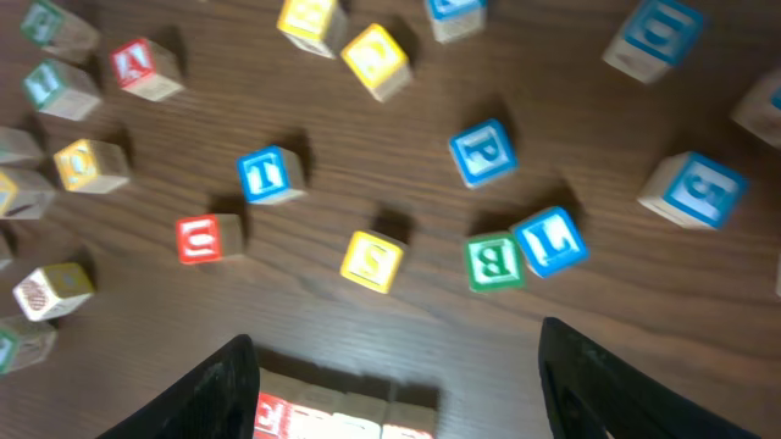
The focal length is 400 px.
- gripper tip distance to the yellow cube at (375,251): 146 millimetres
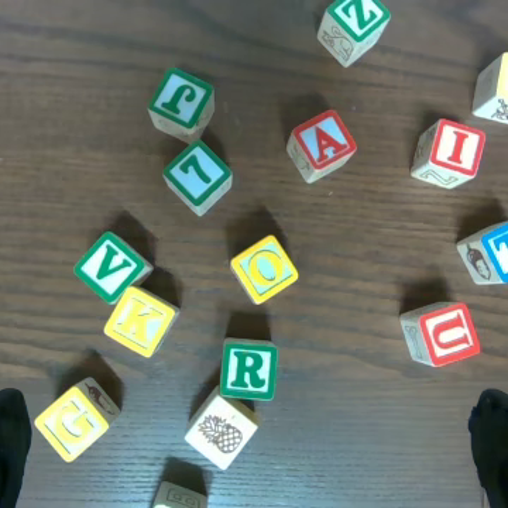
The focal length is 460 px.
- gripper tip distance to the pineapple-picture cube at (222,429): 166 millimetres
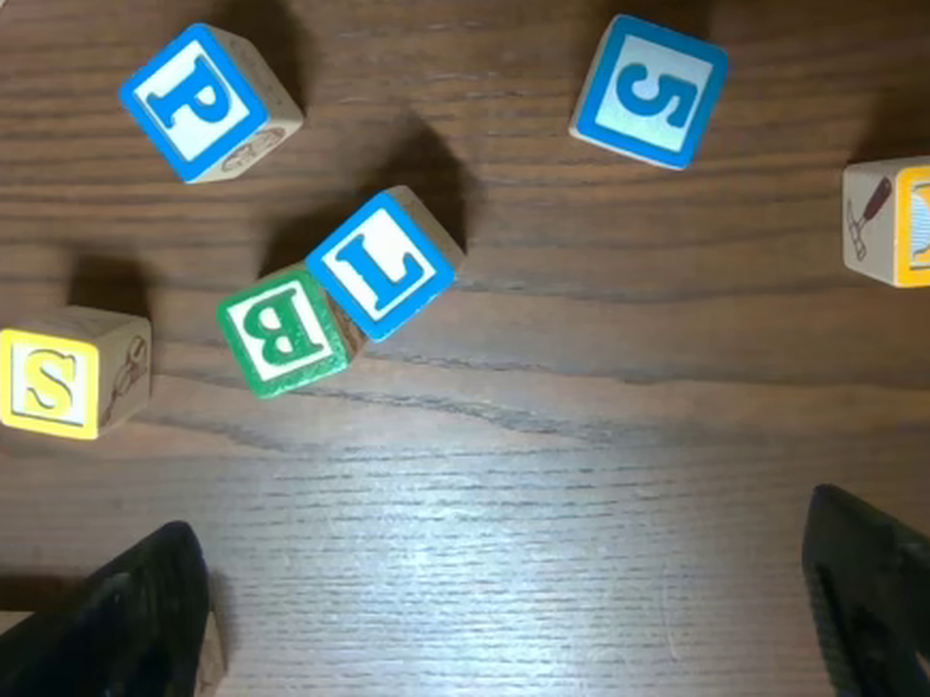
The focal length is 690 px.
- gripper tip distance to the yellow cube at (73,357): 154 millimetres
